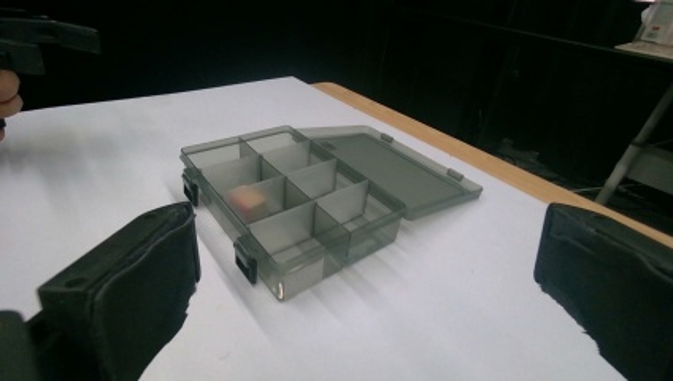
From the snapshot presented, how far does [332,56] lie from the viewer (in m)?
1.215

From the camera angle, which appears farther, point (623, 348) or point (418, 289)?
point (418, 289)

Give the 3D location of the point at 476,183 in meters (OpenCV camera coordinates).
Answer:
(0.176, -0.009, 0.429)

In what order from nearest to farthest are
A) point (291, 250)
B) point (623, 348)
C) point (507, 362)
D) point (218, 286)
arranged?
point (623, 348) → point (507, 362) → point (218, 286) → point (291, 250)

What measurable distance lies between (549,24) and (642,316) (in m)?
1.620

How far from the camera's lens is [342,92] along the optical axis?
2.351ft

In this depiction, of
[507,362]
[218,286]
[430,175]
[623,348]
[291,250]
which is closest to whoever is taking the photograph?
[623,348]

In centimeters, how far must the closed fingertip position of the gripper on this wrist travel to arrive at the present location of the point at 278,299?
17.1

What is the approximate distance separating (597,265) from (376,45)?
1.477 metres

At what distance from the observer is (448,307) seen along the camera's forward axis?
0.268 metres

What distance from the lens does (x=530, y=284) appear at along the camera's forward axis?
11.66 inches

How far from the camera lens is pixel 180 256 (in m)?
0.076

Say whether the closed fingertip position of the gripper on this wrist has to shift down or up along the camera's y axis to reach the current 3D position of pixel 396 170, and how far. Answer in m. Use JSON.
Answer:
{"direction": "up", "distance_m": 0.031}

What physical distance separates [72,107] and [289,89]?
13.51 inches

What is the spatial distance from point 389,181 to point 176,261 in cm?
34.4

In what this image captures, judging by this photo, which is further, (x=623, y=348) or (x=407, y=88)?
(x=407, y=88)

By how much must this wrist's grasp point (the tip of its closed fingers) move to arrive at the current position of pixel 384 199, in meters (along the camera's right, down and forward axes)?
(0.036, 0.002, 0.206)

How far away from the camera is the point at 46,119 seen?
18.24 inches

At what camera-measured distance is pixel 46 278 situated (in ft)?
0.840

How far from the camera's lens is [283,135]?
41.8 centimetres

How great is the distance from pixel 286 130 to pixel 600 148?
5.162 feet

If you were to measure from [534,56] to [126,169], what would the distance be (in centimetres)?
159.5

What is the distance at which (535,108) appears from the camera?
1541mm

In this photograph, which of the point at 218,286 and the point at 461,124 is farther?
the point at 461,124

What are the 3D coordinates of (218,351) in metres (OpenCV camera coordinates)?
(-0.076, 0.104, 0.222)

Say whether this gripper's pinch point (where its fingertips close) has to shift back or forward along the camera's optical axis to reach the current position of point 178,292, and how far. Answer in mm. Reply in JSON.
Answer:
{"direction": "back", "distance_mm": 36}

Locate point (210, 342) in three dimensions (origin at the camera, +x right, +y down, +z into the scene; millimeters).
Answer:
(-83, 100, 226)
